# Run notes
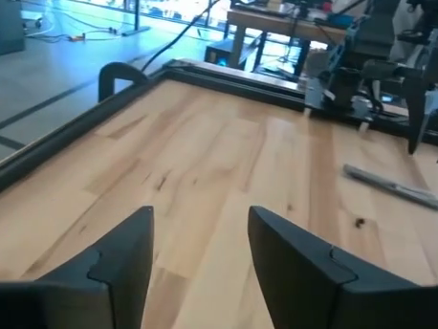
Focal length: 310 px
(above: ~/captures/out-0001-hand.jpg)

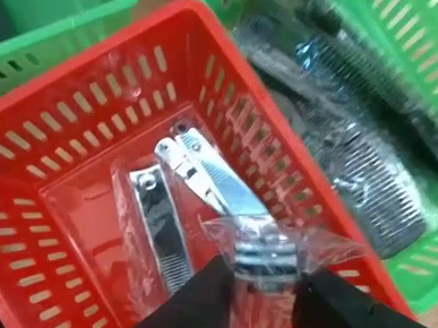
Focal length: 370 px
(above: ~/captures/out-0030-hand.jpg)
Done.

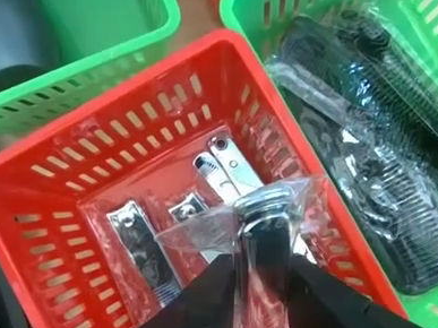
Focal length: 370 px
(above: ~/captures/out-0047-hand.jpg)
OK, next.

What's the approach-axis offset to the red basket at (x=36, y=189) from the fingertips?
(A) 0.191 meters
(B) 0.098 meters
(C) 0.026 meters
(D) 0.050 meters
D
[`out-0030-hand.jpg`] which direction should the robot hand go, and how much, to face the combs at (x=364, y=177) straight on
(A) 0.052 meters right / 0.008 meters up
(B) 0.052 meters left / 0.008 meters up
A
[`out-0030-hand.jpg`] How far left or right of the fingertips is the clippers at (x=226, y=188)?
0.012 meters left
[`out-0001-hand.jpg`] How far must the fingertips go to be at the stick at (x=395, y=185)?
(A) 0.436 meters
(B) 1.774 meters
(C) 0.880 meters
A
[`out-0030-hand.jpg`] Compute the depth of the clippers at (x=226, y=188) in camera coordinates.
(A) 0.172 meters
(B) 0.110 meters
A
